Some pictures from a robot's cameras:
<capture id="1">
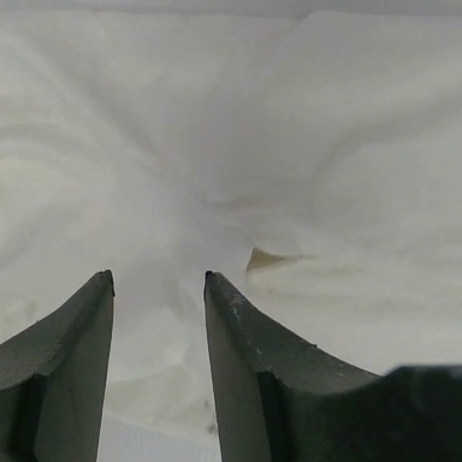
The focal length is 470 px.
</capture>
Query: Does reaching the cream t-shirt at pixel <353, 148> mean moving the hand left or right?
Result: right
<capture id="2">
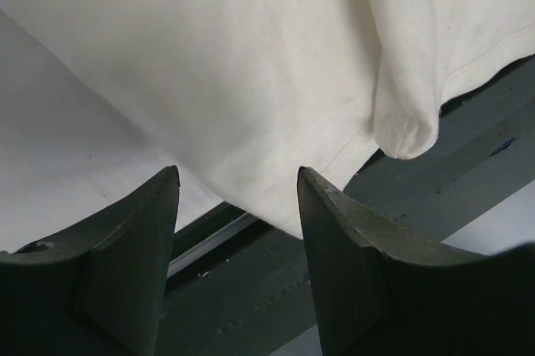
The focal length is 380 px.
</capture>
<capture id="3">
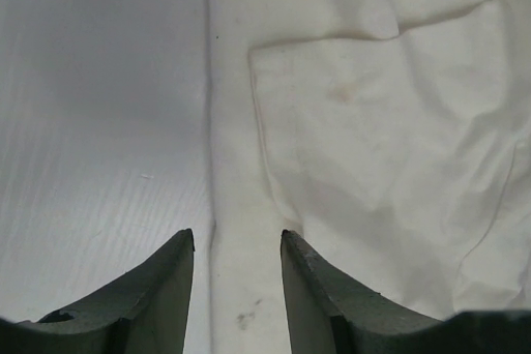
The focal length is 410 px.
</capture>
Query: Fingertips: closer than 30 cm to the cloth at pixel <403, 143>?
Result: yes
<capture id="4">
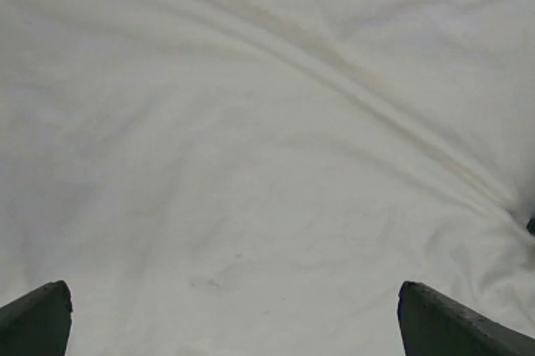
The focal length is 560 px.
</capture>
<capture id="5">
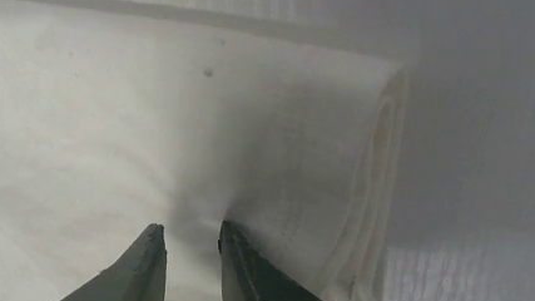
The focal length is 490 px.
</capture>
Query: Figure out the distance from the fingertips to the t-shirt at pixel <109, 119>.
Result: 4.4 cm
